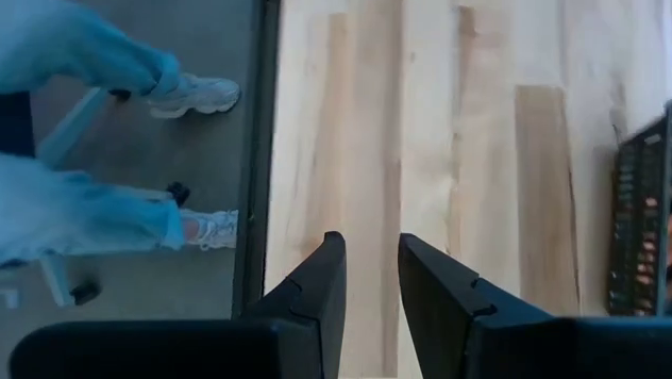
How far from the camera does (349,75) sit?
10.33 inches

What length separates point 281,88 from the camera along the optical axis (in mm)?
261

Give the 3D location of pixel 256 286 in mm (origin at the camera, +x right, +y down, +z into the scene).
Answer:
(-55, 68, 243)

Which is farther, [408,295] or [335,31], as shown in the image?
[335,31]

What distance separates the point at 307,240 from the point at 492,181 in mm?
143

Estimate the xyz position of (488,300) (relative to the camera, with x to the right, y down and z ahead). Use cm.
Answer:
(2.9, 2.1, 6.4)

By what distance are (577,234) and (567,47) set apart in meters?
0.15

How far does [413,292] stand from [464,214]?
0.18 m

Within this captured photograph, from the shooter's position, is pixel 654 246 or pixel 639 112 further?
pixel 639 112

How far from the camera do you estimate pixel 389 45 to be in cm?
26.5

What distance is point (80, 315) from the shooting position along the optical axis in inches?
39.94

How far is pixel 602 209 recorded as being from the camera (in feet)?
0.82

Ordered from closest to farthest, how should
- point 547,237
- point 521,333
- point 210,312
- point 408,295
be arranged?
1. point 521,333
2. point 408,295
3. point 547,237
4. point 210,312

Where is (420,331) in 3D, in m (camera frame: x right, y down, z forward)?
(0.021, 0.035, 0.084)

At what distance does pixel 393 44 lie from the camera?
0.27 metres

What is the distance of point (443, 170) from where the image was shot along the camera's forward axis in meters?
0.25

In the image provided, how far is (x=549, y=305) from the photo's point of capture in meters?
0.24

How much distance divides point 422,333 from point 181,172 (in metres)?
1.04

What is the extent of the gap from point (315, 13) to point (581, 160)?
23.3 cm

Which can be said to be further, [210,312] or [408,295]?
[210,312]

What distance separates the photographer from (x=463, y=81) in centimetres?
26.2

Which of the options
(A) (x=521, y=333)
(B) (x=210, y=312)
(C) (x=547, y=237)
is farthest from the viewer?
(B) (x=210, y=312)

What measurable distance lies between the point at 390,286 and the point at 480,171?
0.11m
